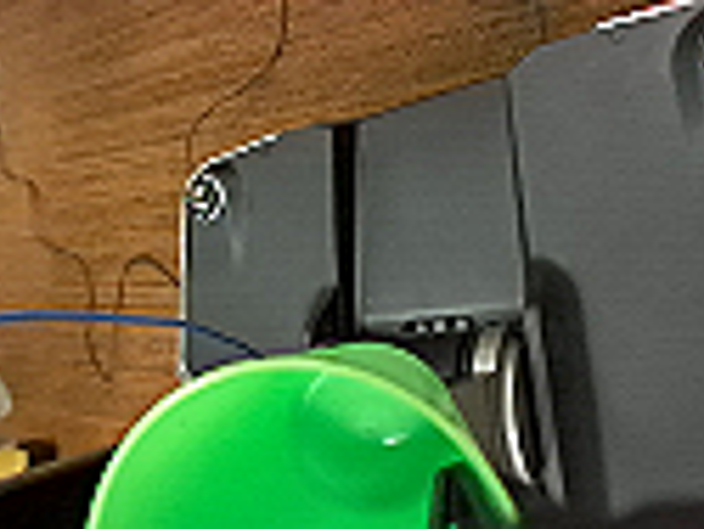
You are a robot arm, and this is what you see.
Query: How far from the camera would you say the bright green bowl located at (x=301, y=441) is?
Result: 173mm
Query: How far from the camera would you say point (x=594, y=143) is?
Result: 386mm
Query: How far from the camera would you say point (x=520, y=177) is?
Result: 414mm
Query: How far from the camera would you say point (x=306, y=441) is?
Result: 174mm
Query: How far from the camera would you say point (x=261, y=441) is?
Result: 161mm
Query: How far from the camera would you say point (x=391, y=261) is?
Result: 525mm
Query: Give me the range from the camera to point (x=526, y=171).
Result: 411mm
